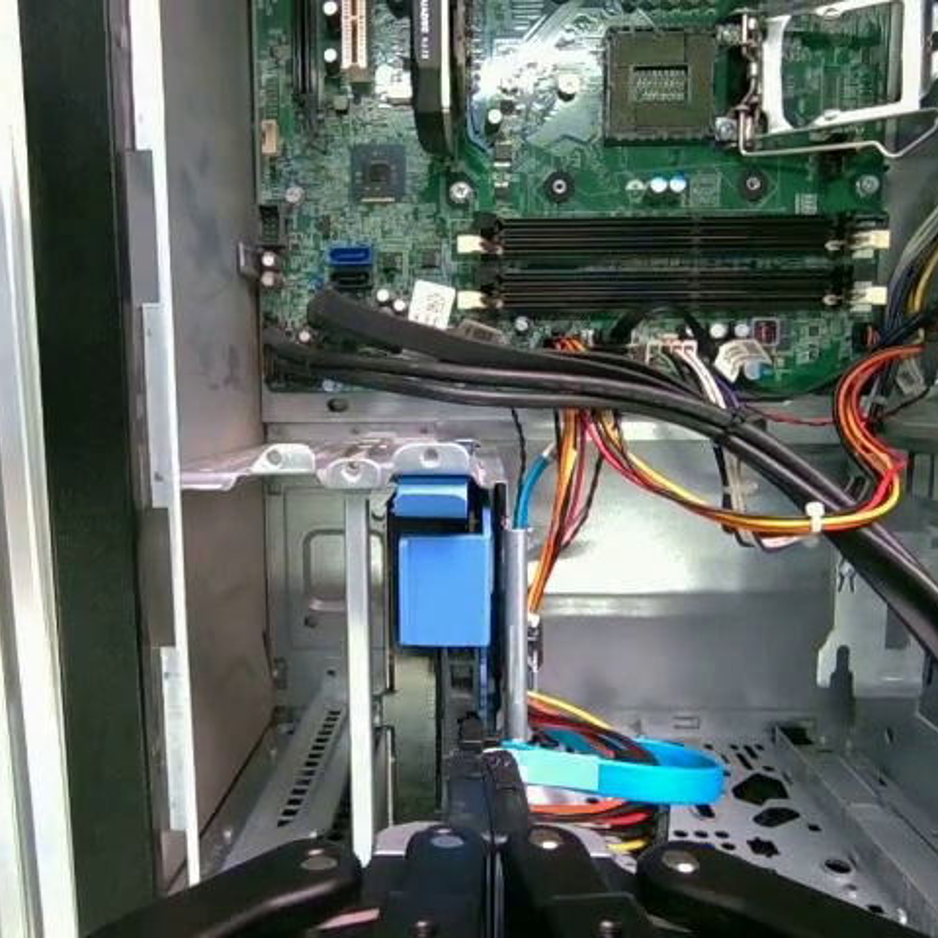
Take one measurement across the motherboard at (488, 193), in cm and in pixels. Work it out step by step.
Real size: about 24.3 cm
Edges: (259, 192), (882, 197)
Size in the image = sqrt((882 - 259)^2 + (197 - 192)^2) = 623 px
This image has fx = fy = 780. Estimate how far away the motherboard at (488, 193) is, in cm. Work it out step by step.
Depth = focal length * real size / size in the image = 780 * 24.3 / 623 = 30.4 cm
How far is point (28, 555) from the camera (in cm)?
35.1
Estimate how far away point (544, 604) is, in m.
0.34
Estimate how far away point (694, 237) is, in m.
0.30
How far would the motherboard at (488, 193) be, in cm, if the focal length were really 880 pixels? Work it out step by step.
Depth = focal length * real size / size in the image = 880 * 24.3 / 623 = 34.3 cm
